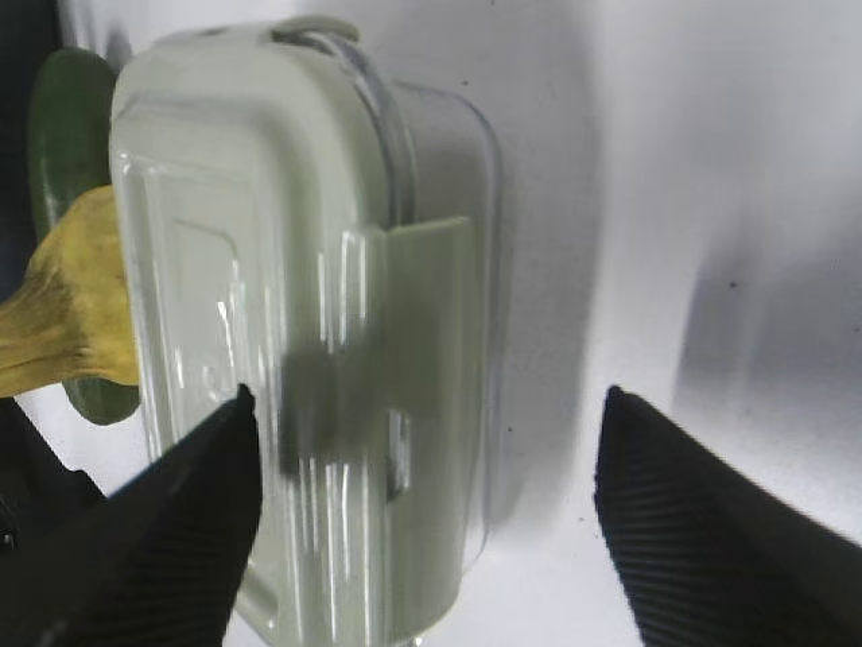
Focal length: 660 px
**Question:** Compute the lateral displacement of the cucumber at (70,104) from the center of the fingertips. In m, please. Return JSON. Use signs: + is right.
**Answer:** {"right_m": -0.140}

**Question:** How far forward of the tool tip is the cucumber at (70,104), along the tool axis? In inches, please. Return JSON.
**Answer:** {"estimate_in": 7.1}

